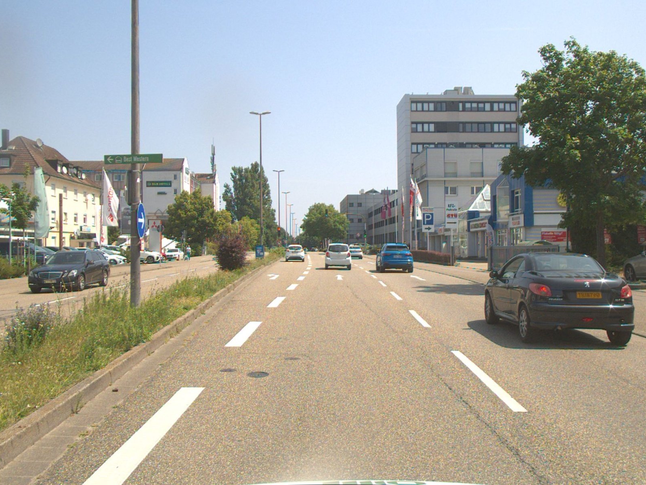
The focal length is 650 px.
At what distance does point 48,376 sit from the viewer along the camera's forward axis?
6784mm

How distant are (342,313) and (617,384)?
8435mm

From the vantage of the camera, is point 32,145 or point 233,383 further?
point 32,145

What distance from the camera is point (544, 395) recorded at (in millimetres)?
7056

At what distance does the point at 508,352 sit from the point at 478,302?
878cm

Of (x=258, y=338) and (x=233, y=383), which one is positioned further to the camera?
(x=258, y=338)

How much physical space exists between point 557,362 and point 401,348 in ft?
7.50

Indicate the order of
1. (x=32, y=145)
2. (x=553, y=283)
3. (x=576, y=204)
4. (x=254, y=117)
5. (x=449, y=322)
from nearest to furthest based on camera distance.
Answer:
(x=553, y=283)
(x=449, y=322)
(x=576, y=204)
(x=254, y=117)
(x=32, y=145)

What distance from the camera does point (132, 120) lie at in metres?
11.4

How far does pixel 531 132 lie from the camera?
24431 mm

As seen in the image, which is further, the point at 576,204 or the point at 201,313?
the point at 576,204

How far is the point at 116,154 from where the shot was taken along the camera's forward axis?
11.4m

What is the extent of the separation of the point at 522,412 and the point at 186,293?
1128 cm

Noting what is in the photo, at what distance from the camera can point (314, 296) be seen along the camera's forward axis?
20.6 meters

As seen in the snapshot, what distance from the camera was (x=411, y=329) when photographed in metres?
12.3

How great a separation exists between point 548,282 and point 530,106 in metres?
15.1

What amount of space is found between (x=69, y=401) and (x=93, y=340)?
1848mm

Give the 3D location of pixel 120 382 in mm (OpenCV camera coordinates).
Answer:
(-2287, 1515, 7454)

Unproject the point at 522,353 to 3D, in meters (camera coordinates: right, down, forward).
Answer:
(2.96, 1.57, 9.60)

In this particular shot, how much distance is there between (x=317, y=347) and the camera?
33.4ft

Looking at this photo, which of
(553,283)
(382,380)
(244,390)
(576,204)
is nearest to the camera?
(244,390)

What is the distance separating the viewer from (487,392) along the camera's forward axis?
707 cm

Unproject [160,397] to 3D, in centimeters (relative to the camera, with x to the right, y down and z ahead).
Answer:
(-169, 155, 687)
